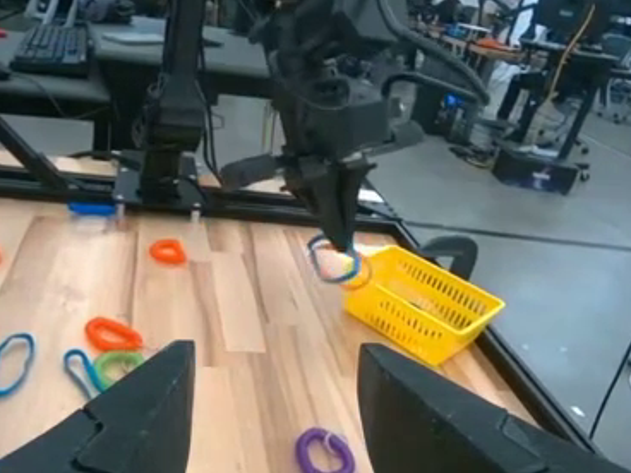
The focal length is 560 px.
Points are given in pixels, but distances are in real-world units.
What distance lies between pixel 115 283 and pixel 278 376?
0.702ft

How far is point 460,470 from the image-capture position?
71mm

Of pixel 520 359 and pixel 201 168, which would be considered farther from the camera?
pixel 201 168

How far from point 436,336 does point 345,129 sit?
9.84 inches

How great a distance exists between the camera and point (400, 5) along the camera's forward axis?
1.407ft

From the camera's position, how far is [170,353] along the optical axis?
0.09 metres

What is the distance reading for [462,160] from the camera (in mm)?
4700

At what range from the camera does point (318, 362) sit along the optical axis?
0.55 meters

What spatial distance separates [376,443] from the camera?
0.10m

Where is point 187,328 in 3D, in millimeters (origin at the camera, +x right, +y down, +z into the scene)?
(-131, 94, 553)

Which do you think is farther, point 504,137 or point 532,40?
point 504,137

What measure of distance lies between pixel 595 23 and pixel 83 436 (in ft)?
15.33

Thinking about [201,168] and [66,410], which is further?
[201,168]

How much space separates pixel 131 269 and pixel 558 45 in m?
4.12

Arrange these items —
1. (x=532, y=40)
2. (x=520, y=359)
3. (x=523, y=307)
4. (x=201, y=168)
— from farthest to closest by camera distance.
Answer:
(x=532, y=40), (x=523, y=307), (x=201, y=168), (x=520, y=359)

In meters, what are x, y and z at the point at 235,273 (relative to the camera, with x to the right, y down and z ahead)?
(-0.099, 0.045, 0.672)

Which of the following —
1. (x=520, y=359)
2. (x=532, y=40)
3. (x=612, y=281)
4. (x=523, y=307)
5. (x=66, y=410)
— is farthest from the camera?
(x=532, y=40)

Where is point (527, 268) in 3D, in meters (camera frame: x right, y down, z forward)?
(1.075, 0.171, 3.050)

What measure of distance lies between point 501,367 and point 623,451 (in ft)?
5.20

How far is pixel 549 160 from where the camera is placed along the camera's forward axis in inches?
168.48

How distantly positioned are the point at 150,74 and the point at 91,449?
107.0cm

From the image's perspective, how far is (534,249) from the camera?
10.793 feet

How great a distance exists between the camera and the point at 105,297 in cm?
56.2
